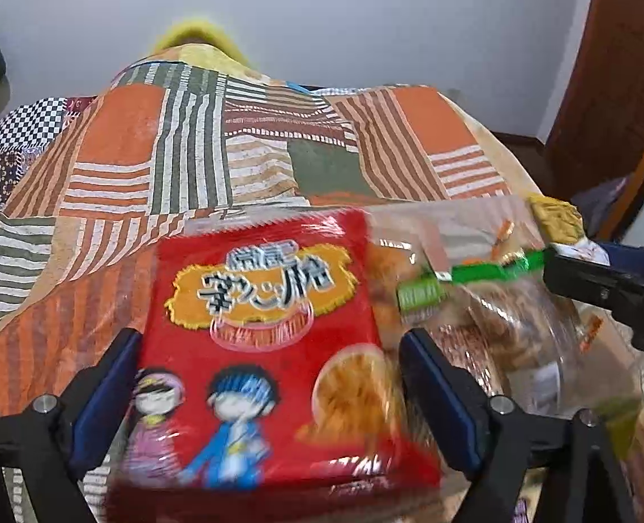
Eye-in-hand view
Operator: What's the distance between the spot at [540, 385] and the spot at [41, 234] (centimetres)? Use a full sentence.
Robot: In the real scene, the spot at [540, 385] and the spot at [41, 234] are separated by 46.8 cm, point to point.
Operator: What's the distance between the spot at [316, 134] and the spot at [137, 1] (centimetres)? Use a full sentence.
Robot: In the real scene, the spot at [316, 134] and the spot at [137, 1] are separated by 110.7 cm, point to point.
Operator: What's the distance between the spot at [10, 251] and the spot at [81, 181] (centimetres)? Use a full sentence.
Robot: In the real scene, the spot at [10, 251] and the spot at [81, 181] are separated by 13.4 cm, point to point.
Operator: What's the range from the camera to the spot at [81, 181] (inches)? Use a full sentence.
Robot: The z-distance from the camera to the spot at [81, 181] is 14.2 in.
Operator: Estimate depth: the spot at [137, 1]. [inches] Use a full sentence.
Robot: The spot at [137, 1] has a depth from the camera of 34.9 in.
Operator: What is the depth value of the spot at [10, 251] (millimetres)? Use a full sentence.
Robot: The distance from the camera to the spot at [10, 251] is 278 mm.
